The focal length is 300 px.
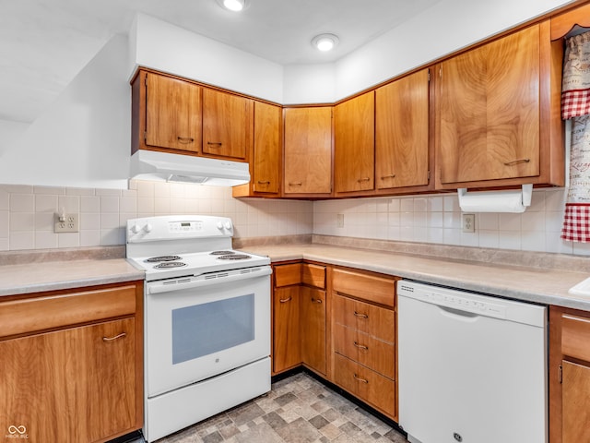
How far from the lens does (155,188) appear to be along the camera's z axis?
6.91ft

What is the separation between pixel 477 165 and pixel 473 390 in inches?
40.6

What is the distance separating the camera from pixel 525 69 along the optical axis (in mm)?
1368

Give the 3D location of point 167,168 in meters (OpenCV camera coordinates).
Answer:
(-0.75, -0.31, 1.77)

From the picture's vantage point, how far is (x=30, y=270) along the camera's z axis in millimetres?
1502

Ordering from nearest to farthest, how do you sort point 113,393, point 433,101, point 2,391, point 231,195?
1. point 2,391
2. point 113,393
3. point 433,101
4. point 231,195

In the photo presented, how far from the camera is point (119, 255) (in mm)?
1952

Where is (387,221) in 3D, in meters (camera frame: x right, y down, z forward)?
(0.71, 0.00, 2.30)

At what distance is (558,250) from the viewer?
4.89 ft

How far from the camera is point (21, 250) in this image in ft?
5.52

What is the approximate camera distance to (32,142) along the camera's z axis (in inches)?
68.9

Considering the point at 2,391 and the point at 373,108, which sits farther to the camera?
the point at 373,108

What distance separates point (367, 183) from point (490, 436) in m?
1.46

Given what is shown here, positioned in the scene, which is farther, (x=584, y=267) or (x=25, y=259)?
(x=25, y=259)

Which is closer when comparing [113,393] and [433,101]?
[113,393]

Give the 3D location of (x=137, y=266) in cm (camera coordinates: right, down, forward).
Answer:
(-87, 25, 165)

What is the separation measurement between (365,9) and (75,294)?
211 centimetres

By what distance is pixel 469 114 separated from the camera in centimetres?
154

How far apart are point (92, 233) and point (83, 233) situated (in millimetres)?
48

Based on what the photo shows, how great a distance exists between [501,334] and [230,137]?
187cm

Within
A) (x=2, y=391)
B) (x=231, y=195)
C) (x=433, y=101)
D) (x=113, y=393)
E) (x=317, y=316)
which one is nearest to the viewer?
(x=2, y=391)

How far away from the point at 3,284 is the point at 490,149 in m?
2.24

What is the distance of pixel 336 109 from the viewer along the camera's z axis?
2328 mm
